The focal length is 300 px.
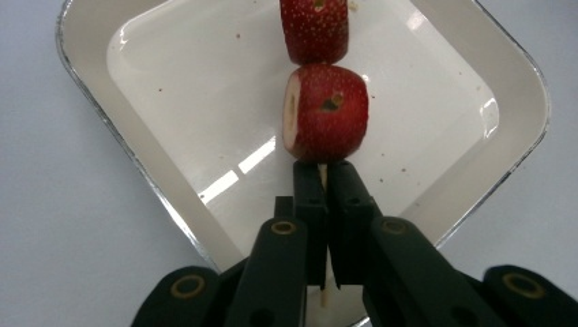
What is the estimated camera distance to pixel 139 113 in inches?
4.42

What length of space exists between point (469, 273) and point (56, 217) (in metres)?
0.156

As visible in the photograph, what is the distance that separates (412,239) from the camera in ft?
0.211

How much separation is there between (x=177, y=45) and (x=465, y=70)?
5.13 inches

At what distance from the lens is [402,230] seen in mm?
68

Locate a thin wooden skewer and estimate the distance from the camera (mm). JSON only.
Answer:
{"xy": [325, 296], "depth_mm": 91}

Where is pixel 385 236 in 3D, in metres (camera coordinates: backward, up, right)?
(-0.065, -0.016, 0.021)

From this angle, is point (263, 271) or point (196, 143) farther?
point (196, 143)

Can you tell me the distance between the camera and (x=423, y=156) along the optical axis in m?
0.125

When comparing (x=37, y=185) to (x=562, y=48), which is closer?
(x=37, y=185)

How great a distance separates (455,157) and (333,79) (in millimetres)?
80

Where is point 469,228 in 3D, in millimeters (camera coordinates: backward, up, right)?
(-122, -27, 75)

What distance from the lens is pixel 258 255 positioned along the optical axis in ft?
0.202

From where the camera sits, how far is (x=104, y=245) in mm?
102

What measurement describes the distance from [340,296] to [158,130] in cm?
8.7

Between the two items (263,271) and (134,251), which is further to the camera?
(134,251)

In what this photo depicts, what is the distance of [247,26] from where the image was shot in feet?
0.419

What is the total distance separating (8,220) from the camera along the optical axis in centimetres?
10.0
